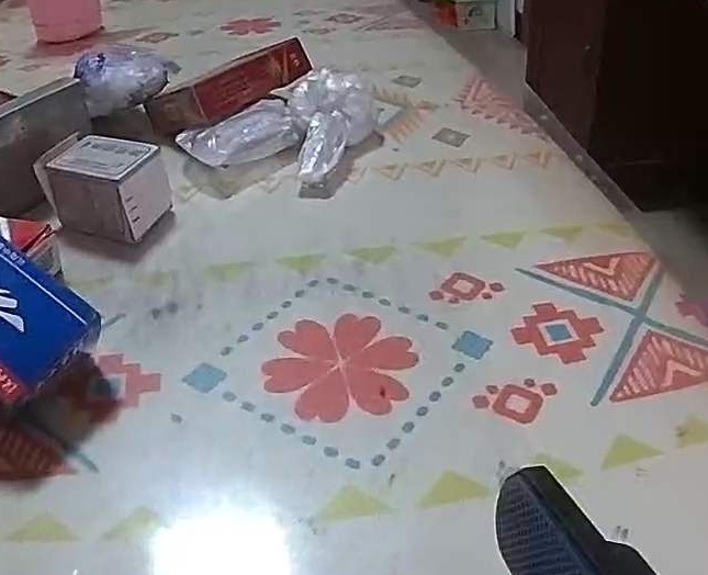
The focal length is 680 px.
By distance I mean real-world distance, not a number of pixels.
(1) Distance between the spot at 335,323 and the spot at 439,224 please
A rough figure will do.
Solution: roughly 8 cm
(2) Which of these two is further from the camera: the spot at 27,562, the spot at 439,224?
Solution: the spot at 439,224
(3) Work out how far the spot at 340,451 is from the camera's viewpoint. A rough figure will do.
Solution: roughly 21 cm
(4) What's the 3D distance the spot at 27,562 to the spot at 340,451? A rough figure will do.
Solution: roughly 10 cm
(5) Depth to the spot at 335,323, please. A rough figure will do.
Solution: roughly 26 cm
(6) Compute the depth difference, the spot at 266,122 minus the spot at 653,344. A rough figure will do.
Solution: roughly 10 cm
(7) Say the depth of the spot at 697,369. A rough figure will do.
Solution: roughly 24 cm
